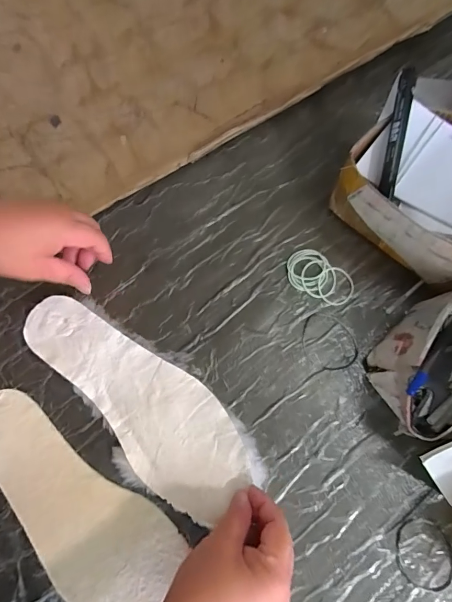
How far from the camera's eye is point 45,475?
0.359 metres

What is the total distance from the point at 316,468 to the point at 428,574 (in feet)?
0.402

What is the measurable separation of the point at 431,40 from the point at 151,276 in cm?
49.8

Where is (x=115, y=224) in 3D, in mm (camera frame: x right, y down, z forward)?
(-133, -92, 456)

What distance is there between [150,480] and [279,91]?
466mm

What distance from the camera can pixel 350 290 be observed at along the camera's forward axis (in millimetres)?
424

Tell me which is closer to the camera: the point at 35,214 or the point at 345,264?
the point at 35,214

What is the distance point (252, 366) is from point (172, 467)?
12.4 cm

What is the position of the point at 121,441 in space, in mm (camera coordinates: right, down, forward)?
(-98, 132, 359)

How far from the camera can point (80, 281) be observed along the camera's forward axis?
0.369 metres

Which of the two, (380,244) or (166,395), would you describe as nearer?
(166,395)

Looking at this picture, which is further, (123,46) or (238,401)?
(123,46)

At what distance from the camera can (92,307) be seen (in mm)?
404

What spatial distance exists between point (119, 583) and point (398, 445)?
0.281 m

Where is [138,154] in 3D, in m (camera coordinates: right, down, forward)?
(-0.107, -0.180, 0.466)

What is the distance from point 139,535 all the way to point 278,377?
0.194 m

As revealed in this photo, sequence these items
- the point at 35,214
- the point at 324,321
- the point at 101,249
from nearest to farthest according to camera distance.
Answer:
1. the point at 35,214
2. the point at 101,249
3. the point at 324,321

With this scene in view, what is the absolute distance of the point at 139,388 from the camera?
37.7cm

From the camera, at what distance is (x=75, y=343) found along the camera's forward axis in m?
0.388

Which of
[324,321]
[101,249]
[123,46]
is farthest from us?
[123,46]

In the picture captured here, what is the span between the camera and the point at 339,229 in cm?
44.6

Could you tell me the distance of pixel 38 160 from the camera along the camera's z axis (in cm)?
46.5

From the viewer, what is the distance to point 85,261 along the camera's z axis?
1.298 ft
